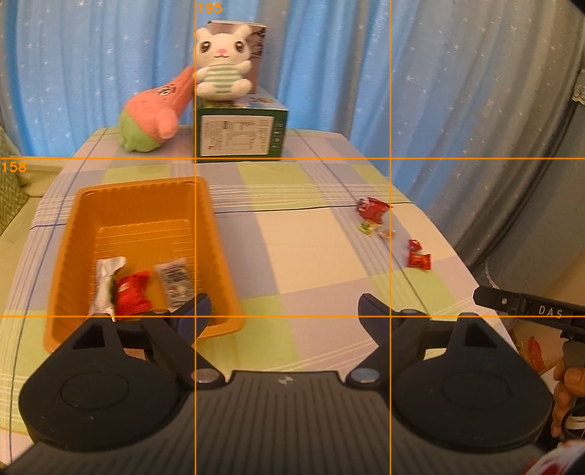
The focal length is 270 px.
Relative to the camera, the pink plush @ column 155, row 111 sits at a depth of 0.516 meters.
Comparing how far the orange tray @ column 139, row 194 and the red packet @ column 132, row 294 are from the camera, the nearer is the red packet.
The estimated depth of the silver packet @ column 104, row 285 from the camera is 0.280 meters.
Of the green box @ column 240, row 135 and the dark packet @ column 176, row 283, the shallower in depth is the dark packet.
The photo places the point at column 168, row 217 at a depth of 0.417 meters.
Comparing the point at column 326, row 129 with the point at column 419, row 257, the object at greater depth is the point at column 326, row 129.
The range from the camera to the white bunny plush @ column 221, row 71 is 0.483 meters.
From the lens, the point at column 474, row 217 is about 1.047 meters away.
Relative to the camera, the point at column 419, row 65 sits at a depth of 0.726 meters.
